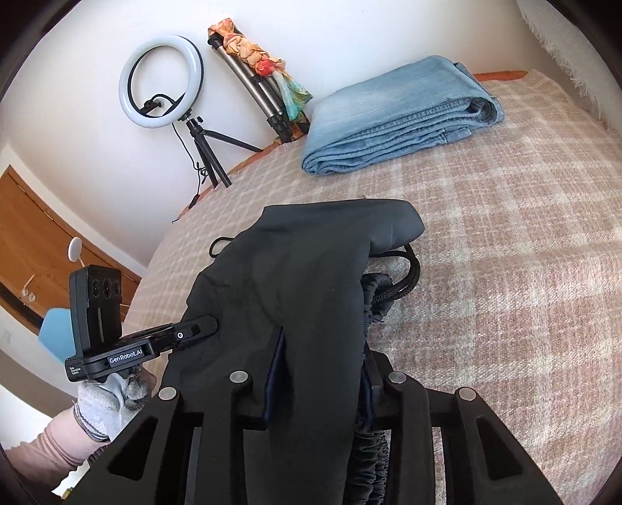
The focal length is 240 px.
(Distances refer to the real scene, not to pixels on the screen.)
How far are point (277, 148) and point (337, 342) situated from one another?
45.1cm

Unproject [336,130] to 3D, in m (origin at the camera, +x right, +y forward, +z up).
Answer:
(0.026, 0.250, 0.165)

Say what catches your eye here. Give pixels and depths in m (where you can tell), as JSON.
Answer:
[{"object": "folded tripod", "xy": [257, 86], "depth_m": 0.344}, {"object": "gathered elastic waistband", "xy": [369, 319]}, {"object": "pants", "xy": [303, 272]}]

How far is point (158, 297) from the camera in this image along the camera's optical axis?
1.392 feet

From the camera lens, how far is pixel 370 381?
3.04 inches

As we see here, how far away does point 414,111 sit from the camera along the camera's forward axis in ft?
0.61

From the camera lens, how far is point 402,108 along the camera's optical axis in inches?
8.01

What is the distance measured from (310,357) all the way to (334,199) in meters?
0.19

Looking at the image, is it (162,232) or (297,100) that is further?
(162,232)

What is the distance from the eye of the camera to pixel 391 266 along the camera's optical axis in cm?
16.2

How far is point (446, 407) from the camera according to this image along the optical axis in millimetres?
61

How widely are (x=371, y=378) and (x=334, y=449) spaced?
0.03m

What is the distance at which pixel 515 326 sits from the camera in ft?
0.31

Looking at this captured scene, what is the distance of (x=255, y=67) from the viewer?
30.7 centimetres

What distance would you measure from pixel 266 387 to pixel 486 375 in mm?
109

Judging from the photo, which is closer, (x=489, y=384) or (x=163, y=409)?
(x=163, y=409)

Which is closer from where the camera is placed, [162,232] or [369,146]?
[369,146]

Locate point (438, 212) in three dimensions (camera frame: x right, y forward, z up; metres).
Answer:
(0.096, 0.163, 0.044)
